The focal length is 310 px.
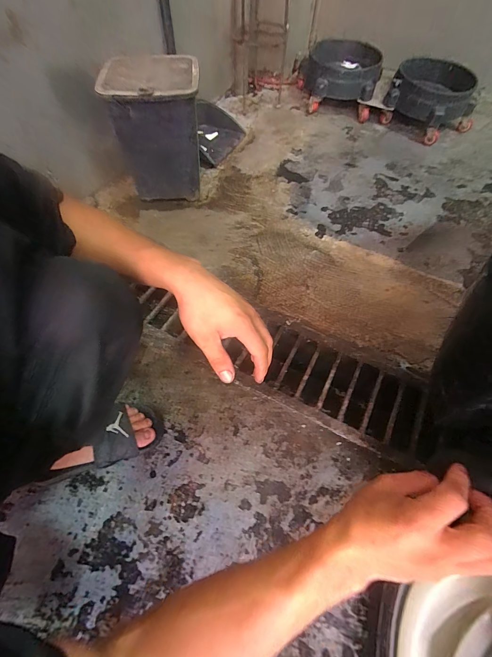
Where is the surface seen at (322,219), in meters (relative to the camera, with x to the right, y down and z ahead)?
(0.239, -0.342, 0.967)

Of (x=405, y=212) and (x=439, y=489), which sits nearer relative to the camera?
(x=439, y=489)

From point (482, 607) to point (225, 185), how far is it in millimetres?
1080

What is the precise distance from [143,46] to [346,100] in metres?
0.780

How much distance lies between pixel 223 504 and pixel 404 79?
1.548 metres

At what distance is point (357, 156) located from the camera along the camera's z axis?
1.142 meters

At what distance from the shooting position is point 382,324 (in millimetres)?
770

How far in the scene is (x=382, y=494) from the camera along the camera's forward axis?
0.289 m

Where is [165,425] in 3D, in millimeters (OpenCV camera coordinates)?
(-164, 197, 629)

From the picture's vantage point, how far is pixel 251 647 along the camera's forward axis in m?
0.252

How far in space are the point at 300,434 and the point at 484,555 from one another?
407mm

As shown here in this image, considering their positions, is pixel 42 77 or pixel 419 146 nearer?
pixel 42 77

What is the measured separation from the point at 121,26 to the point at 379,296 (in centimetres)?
97.4

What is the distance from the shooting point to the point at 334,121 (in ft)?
4.155

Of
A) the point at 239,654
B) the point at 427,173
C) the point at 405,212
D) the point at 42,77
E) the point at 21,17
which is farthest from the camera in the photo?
the point at 427,173

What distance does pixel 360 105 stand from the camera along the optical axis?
121.7cm

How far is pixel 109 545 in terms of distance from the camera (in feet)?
1.717

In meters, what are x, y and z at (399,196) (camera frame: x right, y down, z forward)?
(0.513, -0.439, 1.026)

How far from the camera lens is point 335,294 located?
811 millimetres

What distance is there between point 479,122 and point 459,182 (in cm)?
46.9

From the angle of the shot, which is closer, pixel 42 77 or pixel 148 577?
pixel 148 577

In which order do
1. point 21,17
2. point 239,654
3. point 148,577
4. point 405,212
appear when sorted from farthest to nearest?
point 405,212
point 21,17
point 148,577
point 239,654

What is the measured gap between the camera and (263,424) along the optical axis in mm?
638
